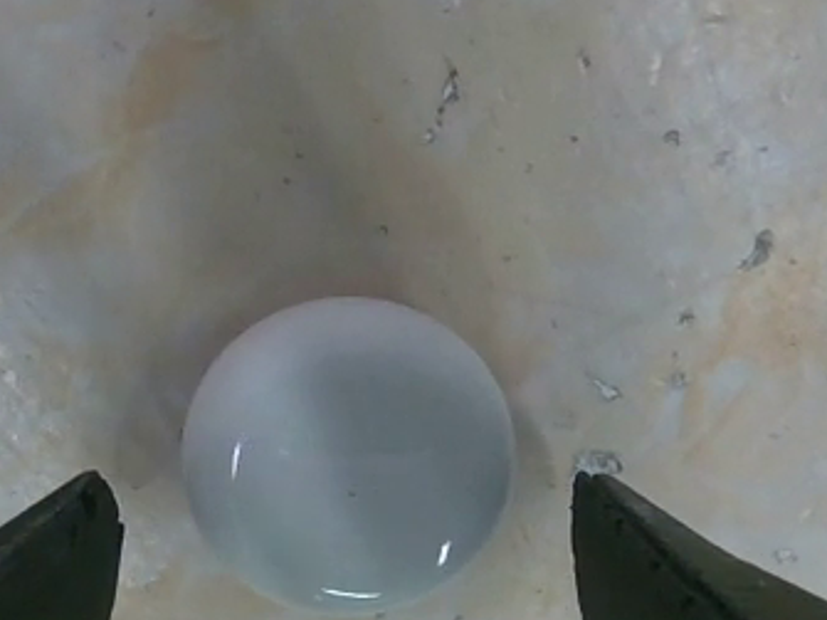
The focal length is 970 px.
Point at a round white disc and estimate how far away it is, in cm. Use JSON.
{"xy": [349, 450], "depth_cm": 14.7}
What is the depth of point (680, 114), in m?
0.139
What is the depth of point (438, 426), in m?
0.147
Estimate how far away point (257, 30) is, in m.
0.134
